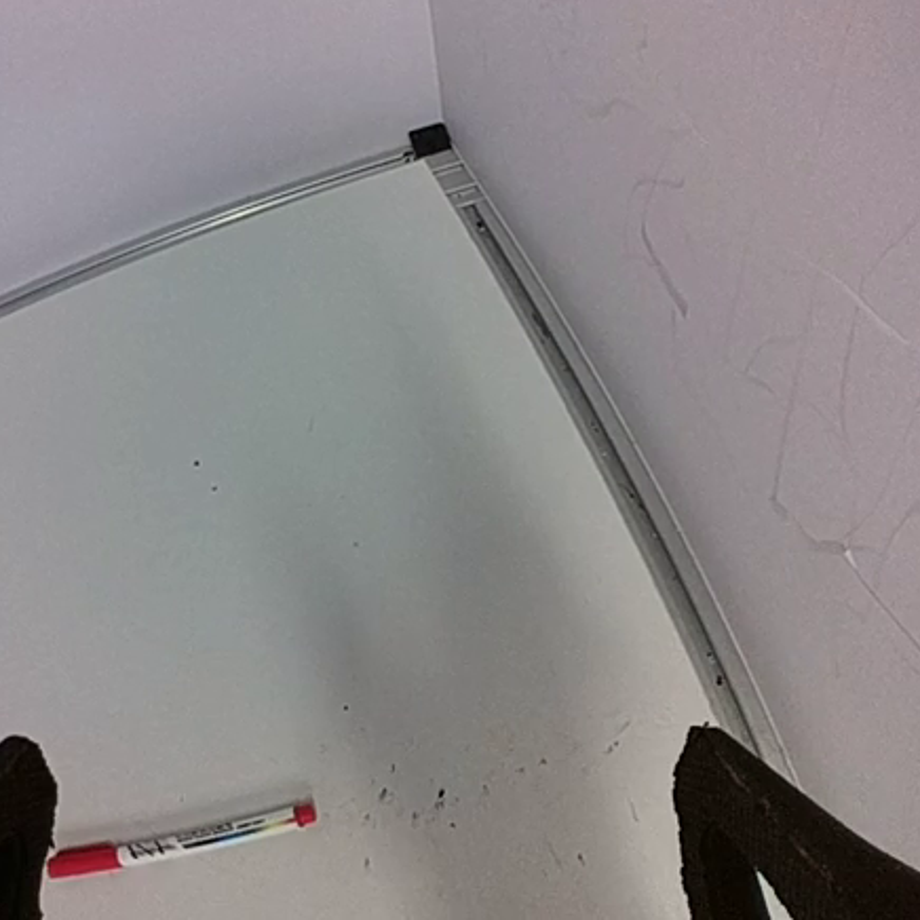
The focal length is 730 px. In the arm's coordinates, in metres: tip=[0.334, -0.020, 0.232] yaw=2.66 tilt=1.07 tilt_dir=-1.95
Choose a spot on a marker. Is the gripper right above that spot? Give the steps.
Marker: pixel (100, 857)
Where the gripper would land: (463, 825)
Offset right in the picture ≈ -0.175 m
Offset up in the picture ≈ -0.024 m
Picture right, in the arm's axes = (cos(yaw), sin(yaw)) = (cos(2.66), sin(2.66)) = (-0.886, 0.463)
Picture up, in the arm's axes = (-sin(yaw), cos(yaw)) = (-0.463, -0.886)
Move = offset right * picture right + offset up * picture up = -0.175 * (-0.886, 0.463) + (-0.024) * (-0.463, -0.886) = (0.166, -0.060) m
Target = tip + move = (0.334, -0.020) + (0.166, -0.060) = (0.500, -0.080) m
Length of the move = sqrt(0.166^2 + (-0.060)^2) = 0.177 m
Lined up (within 0.02 m)? 0.177 >= 0.02, so no
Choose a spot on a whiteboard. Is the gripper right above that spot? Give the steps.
Whiteboard: pixel (245, 524)
Where the gripper would land: (463, 825)
Offset right in the picture ≈ -0.109 m
Offset up in the picture ≈ 0.160 m
Picture right, in the arm's axes = (cos(yaw), sin(yaw)) = (cos(2.66), sin(2.66)) = (-0.886, 0.463)
Picture up, in the arm's axes = (-sin(yaw), cos(yaw)) = (-0.463, -0.886)
Move = offset right * picture right + offset up * picture up = -0.109 * (-0.886, 0.463) + 0.160 * (-0.463, -0.886) = (0.022, -0.192) m
Target = tip + move = (0.334, -0.020) + (0.022, -0.192) = (0.356, -0.212) m
Length of the move = sqrt(0.022^2 + (-0.192)^2) = 0.193 m
Lined up (within 0.02 m)? 0.193 >= 0.02, so no
